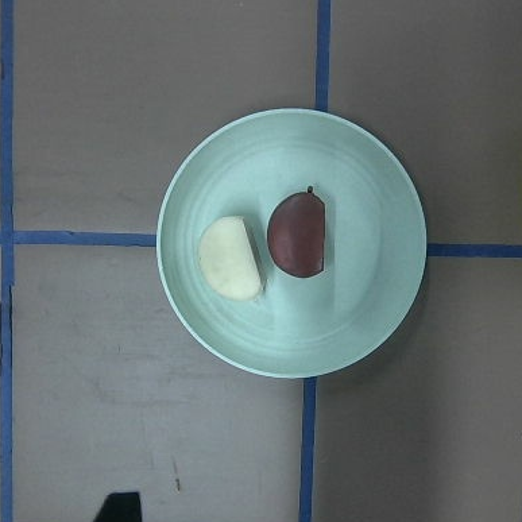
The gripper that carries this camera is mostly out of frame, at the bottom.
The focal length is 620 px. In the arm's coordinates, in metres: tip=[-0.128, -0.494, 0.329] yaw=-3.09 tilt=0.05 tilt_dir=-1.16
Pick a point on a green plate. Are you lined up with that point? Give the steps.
Green plate: at (308, 327)
Spot straight below the gripper: (303, 327)
Offset right in the picture ≈ 0.004 m
Offset up in the picture ≈ 0.000 m
Picture right, in the arm's axes = (cos(yaw), sin(yaw)) = (cos(-3.09), sin(-3.09)) = (-0.999, -0.052)
Picture up, in the arm's axes = (-sin(yaw), cos(yaw)) = (0.052, -0.999)
Move = offset right × picture right + offset up × picture up = 0.004 × (-0.999, -0.052) + 0.000 × (0.052, -0.999) = (-0.004, 0.000) m
New position = tip + move = (-0.128, -0.494) + (-0.004, 0.000) = (-0.132, -0.494) m
Length of the move = √((-0.004)² + 0.000²) = 0.004 m
Lined up (within 0.02 m)? 0.004 < 0.02, so yes
